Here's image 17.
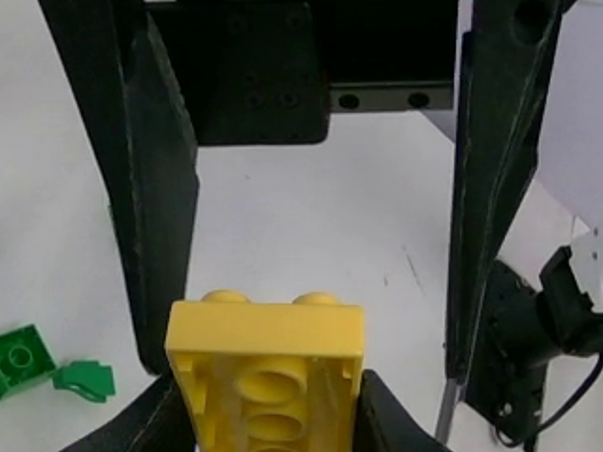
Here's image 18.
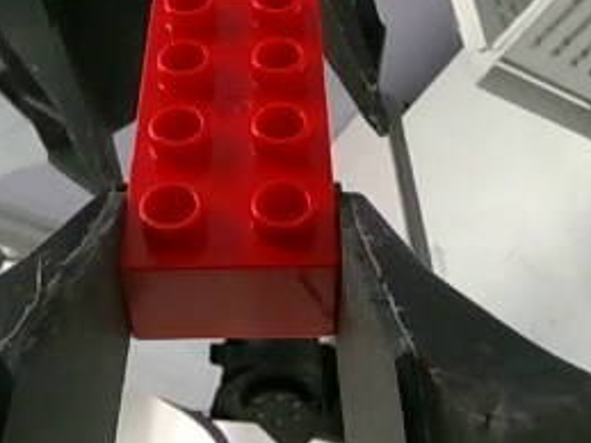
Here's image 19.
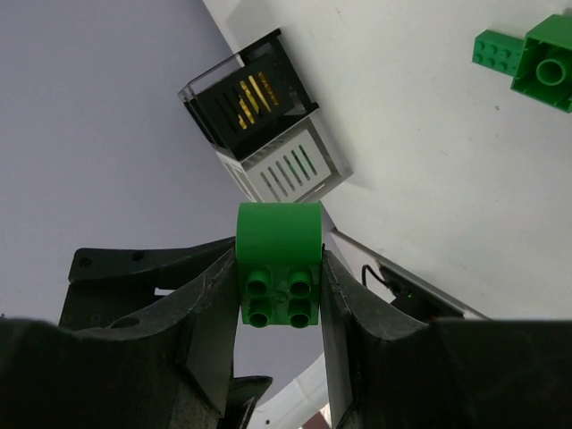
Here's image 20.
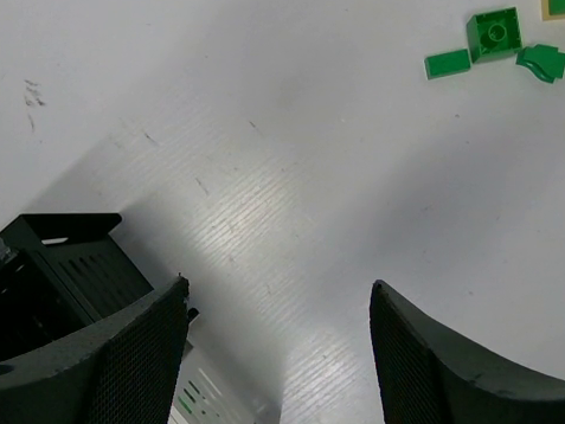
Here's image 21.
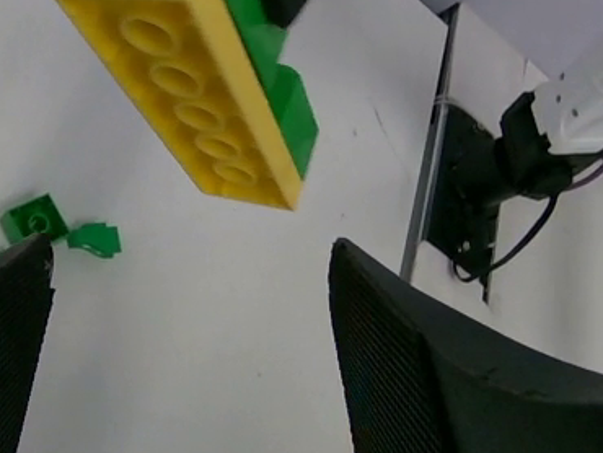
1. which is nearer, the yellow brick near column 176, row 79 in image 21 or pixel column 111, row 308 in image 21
yellow brick near column 176, row 79 in image 21
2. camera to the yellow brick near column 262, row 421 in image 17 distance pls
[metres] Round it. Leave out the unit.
0.13
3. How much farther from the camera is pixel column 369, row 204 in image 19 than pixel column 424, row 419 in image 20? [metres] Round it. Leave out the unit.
0.44
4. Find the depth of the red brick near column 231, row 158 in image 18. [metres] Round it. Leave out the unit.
0.14
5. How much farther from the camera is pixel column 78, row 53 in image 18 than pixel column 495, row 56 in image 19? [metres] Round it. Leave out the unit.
0.09
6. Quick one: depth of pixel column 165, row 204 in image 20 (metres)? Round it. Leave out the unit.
0.39
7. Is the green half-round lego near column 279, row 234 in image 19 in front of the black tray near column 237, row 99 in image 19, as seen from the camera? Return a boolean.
true
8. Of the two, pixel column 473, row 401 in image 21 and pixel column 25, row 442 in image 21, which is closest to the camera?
pixel column 473, row 401 in image 21
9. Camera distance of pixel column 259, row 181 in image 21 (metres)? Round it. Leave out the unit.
0.18
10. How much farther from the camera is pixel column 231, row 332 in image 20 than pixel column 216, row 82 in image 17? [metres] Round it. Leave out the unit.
0.18
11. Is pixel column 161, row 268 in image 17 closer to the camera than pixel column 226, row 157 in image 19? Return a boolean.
true
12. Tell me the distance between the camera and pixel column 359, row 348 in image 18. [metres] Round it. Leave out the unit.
0.09
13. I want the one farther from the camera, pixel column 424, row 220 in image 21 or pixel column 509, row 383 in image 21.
pixel column 424, row 220 in image 21
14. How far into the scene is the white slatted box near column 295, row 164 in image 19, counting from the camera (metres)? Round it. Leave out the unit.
0.48
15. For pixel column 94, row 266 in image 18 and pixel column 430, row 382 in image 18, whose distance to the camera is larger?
pixel column 94, row 266 in image 18
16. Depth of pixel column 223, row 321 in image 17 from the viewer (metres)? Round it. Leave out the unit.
0.12
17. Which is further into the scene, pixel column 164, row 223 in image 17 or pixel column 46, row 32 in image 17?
pixel column 46, row 32 in image 17
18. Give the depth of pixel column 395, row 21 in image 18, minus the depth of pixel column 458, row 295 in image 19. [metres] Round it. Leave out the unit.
0.30
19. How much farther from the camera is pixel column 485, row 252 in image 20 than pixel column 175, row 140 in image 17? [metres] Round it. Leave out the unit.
0.17
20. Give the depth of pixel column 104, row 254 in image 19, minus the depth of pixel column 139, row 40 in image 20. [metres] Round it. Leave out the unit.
-0.17
